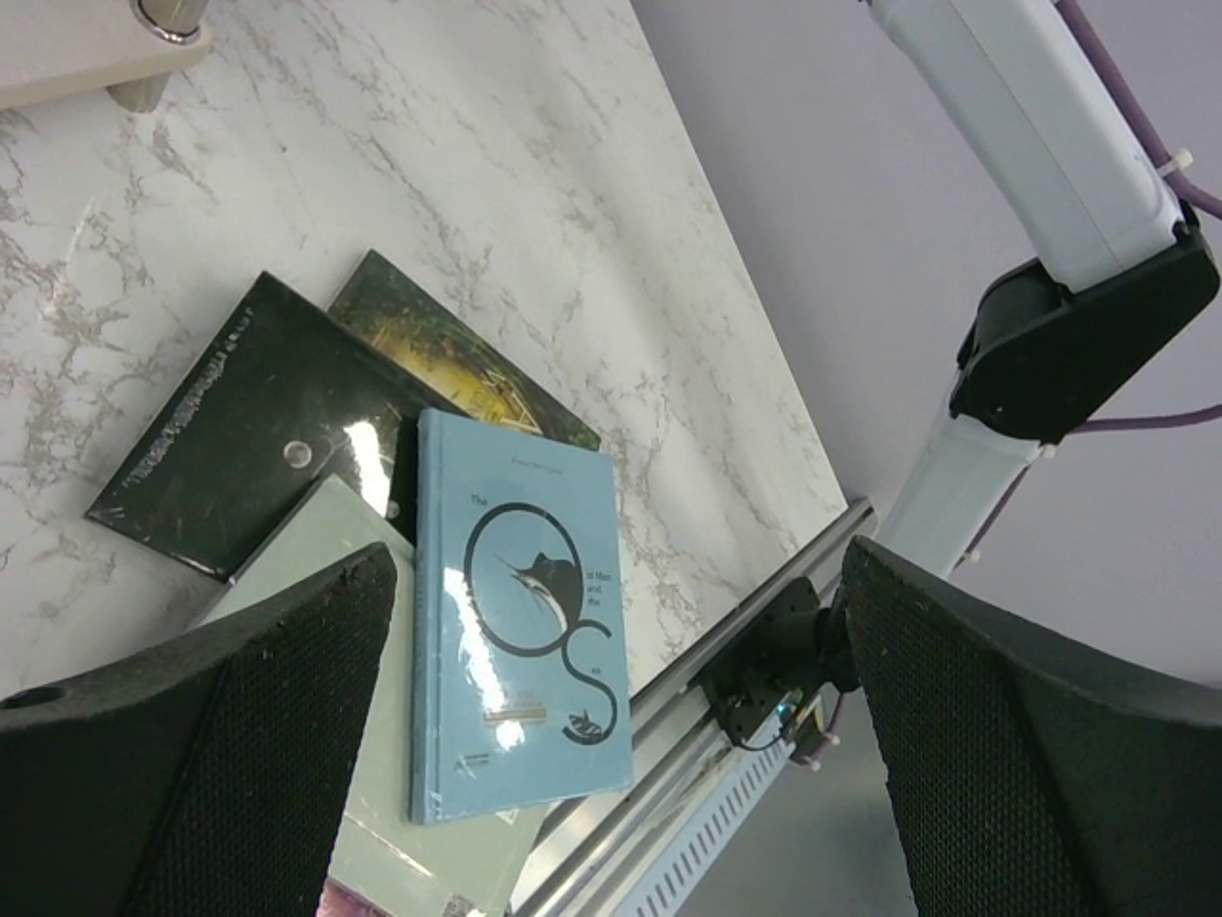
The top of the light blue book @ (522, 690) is 0.062 m above the table.
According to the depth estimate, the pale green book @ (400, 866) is 0.355 m from the camera.
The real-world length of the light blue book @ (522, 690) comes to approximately 0.211 m.
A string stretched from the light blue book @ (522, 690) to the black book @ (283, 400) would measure 0.202 m.
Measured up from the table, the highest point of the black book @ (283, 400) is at 0.043 m.
